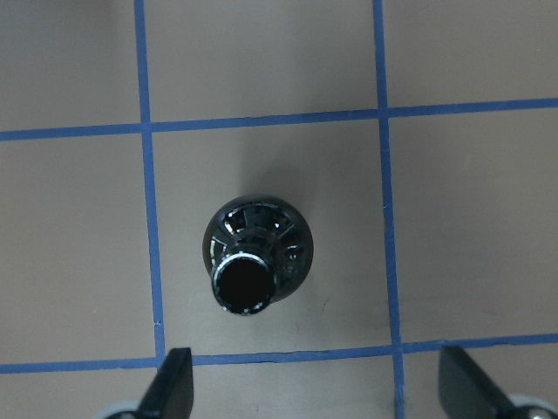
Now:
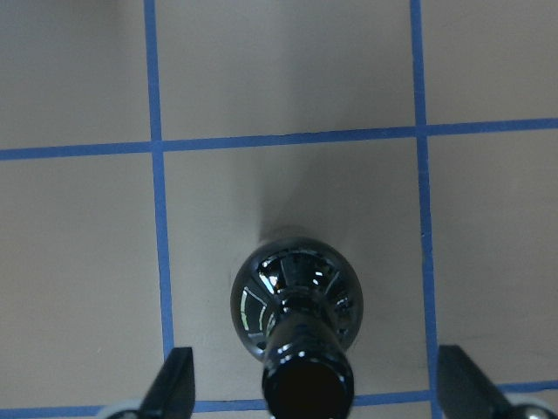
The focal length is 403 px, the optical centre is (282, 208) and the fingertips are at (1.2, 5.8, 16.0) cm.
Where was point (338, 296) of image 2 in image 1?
[291, 242]
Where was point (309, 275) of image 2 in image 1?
[268, 222]
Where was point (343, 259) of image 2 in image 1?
[300, 216]
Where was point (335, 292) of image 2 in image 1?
[288, 239]
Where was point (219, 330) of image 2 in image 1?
[202, 292]
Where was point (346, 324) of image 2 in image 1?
[295, 266]
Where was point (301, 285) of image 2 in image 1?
[259, 226]
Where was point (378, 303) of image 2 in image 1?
[345, 267]
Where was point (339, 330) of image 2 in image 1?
[287, 268]
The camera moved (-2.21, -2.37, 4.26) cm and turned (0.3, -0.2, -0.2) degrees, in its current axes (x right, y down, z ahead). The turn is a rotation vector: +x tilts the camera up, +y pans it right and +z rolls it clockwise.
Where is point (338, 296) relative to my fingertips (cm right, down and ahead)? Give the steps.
Match in image 1: (291, 242)
Lens distortion: small
With the camera's turn undone = (291, 242) rotated by (-0.3, 0.2, 0.2) degrees = (292, 244)
Parallax in y = 244 - 296 = -52 px
Pixels from centre = 244 - 208 = 36 px
Depth = (focal length * move down - pixels from centre * move ahead) / parallax = (403 * (-2.37) - 36 * 4.26) / (-52) = (-955.11 - 153.36) / (-52) = -1108.47 / (-52) = 21.3 cm
Right of the camera = (x - centre x) * depth / focal length = (338 - 282) * 21.3 / 403 = 3.0 cm
Down from the camera = (y - centre y) * depth / focal length = (296 - 208) * 21.3 / 403 = 4.7 cm
From the fingertips = (right, down, depth) - fingertips = (3.0, 4.7, 21.3) - (1.2, 5.8, 16.0) = (1.8, -1.1, 5.3) cm
Between the fingers? no
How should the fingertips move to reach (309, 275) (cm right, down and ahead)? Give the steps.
Match in image 1: (268, 222)
Lens distortion: small
With the camera's turn undone = (268, 222) rotated by (-0.3, 0.2, 0.2) degrees = (269, 224)
Parallax in y = 224 - 275 = -51 px
Pixels from centre = 224 - 208 = 16 px
Depth = (focal length * move down - pixels from centre * move ahead) / parallax = (403 * (-2.37) - 16 * 4.26) / (-51) = (-955.11 - 68.16) / (-51) = -1023.27 / (-51) = 20.1 cm
Right of the camera = (x - centre x) * depth / focal length = (309 - 282) * 20.1 / 403 = 1.3 cm
Down from the camera = (y - centre y) * depth / focal length = (275 - 208) * 20.1 / 403 = 3.3 cm
From the fingertips = (right, down, depth) - fingertips = (1.3, 3.3, 20.1) - (1.2, 5.8, 16.0) = (0.1, -2.5, 4.1) cm
Between the fingers? no
